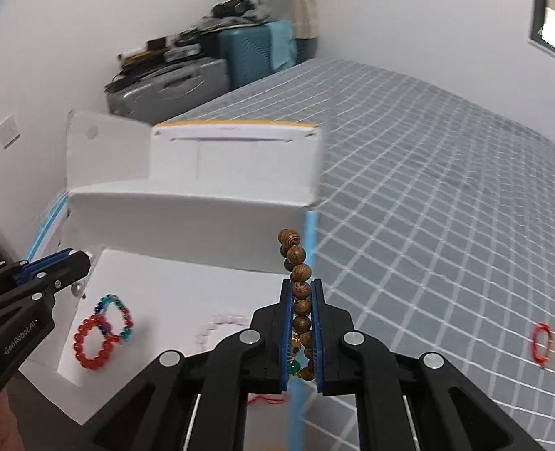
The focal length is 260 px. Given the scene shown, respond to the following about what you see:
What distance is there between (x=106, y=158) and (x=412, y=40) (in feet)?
3.770

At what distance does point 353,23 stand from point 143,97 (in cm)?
94.7

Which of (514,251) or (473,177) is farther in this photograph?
(473,177)

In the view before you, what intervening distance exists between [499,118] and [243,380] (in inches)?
45.26

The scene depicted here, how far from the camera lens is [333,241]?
361mm

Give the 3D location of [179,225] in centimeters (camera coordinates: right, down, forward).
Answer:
(-11.3, 0.0, 28.0)

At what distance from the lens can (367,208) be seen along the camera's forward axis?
413mm

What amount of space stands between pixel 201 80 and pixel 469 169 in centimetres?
91.5

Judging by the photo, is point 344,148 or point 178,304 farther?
point 344,148

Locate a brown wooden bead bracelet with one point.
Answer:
(297, 269)

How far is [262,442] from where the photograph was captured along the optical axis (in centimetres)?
18.7

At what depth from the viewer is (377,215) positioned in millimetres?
399

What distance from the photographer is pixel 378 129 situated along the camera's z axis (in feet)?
2.098

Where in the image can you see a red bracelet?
(543,343)

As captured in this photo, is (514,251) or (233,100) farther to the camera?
(233,100)

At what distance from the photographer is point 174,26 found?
77.5 centimetres

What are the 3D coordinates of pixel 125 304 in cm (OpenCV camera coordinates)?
(-21.0, 10.6, 29.3)

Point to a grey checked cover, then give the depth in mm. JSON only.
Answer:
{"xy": [442, 186], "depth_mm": 462}

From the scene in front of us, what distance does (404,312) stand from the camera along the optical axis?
0.275 meters

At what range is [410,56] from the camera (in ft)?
2.664
